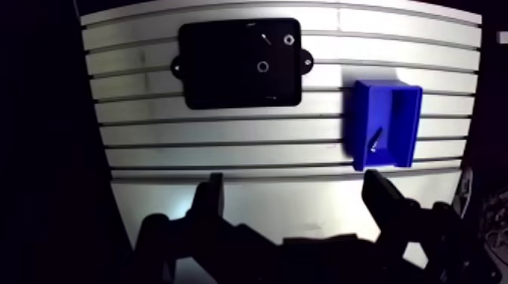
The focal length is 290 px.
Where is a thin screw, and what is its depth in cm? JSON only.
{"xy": [266, 35], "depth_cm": 45.4}
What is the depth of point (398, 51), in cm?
45.0
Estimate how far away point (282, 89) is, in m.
0.49
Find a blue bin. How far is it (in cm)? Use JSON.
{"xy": [393, 113], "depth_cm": 49.5}
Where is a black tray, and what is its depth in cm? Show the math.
Location: (219, 67)
Opposite edges: (171, 66), (312, 60)
Size in the image = √((312 − 171)² + (66 − 60)²) = 141 px
Real size ≈ 24.0 cm
Distance from the camera = focal length × real size / size in the image = 290 × 24.0 / 141 = 49.4 cm
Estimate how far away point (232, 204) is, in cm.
58.6
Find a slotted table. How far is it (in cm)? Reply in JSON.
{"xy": [227, 132], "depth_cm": 53.2}
